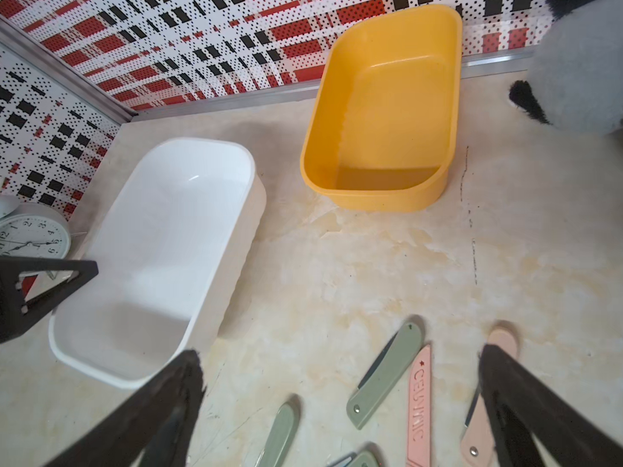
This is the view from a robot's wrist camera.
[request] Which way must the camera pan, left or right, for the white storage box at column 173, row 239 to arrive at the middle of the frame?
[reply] Left.
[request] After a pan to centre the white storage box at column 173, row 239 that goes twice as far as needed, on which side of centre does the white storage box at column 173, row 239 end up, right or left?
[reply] Right.
